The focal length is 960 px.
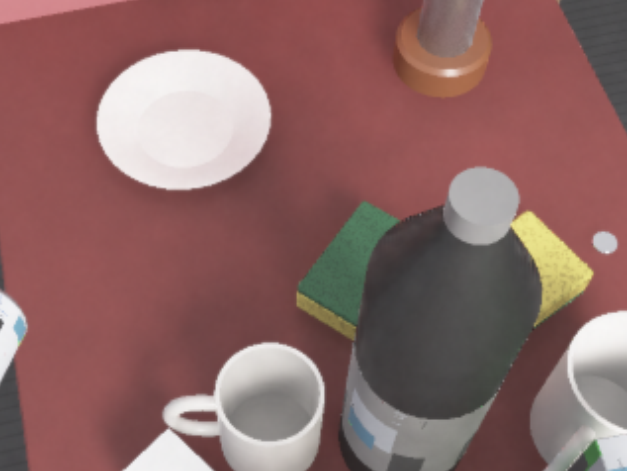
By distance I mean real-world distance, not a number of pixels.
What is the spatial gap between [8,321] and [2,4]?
44.5 centimetres

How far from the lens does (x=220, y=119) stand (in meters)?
0.82

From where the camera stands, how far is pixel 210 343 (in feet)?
2.36

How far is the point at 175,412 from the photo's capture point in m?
0.62

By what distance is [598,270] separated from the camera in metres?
0.76

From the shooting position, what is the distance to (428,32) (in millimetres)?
811

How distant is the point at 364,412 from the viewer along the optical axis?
0.57 meters

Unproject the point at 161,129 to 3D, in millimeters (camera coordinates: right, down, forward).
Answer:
(-129, -89, 815)

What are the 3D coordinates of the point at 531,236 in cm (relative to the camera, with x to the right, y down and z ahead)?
(16.4, 0.1, 74.1)

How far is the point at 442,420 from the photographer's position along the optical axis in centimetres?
53.2

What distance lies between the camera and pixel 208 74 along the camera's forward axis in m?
0.84

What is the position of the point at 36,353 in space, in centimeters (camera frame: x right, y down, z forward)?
(-20.7, 8.8, 70.9)

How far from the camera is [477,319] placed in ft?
1.48
